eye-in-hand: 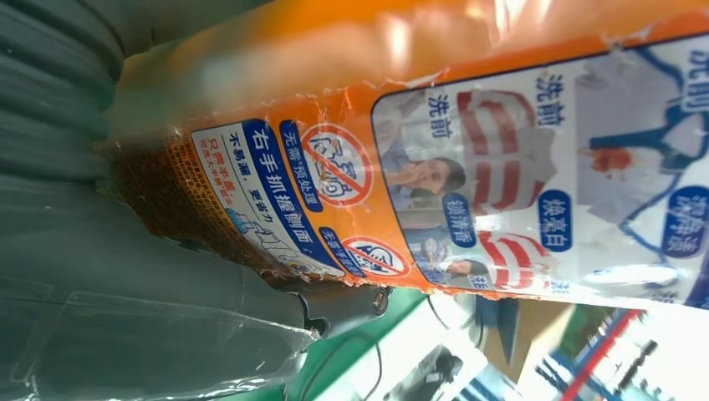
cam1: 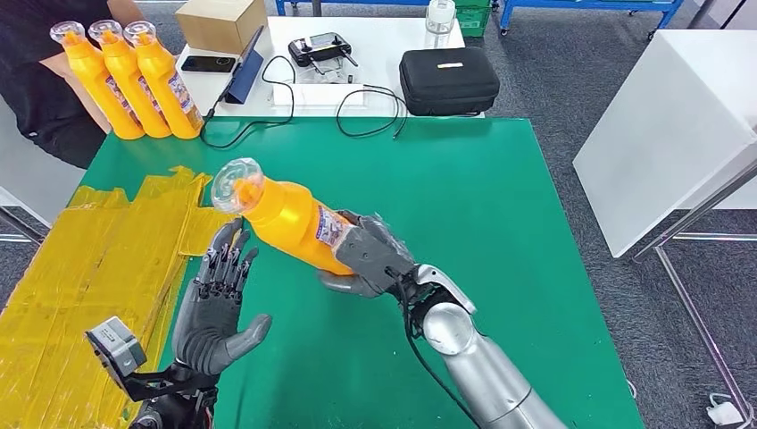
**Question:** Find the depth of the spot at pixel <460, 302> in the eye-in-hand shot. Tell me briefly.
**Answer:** 74.2 cm from the camera.

